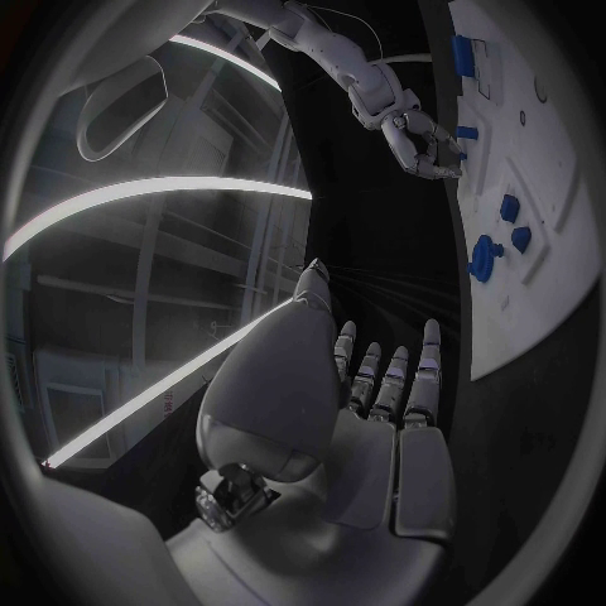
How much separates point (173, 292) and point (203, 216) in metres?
0.877

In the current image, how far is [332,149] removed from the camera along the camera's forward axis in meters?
1.131

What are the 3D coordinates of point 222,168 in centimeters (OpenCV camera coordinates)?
(-117.3, -153.5, 198.9)

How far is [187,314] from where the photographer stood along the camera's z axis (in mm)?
1921

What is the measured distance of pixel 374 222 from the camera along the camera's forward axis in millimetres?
1222

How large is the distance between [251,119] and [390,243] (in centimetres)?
273.8

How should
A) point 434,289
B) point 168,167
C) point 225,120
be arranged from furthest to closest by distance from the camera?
point 225,120 > point 168,167 > point 434,289

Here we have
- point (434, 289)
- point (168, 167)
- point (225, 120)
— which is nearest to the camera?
point (434, 289)

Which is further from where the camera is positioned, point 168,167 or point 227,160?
point 227,160

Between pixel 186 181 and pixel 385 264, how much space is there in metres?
1.619

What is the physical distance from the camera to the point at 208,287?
2.106m

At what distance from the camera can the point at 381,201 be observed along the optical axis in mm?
1158

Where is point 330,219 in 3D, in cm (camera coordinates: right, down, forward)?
(22.1, -62.7, 150.8)

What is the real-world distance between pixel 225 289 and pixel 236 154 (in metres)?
1.652

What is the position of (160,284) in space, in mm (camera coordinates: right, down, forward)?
(-1651, -179, 1555)

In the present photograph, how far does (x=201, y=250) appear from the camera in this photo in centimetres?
186.4

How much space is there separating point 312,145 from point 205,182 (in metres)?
0.928

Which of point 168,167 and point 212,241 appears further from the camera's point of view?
point 212,241

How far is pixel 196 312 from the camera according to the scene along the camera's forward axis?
2.018 metres

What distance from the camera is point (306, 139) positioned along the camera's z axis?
1176mm

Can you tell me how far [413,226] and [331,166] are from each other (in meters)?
0.758

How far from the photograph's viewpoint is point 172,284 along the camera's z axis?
1.674m
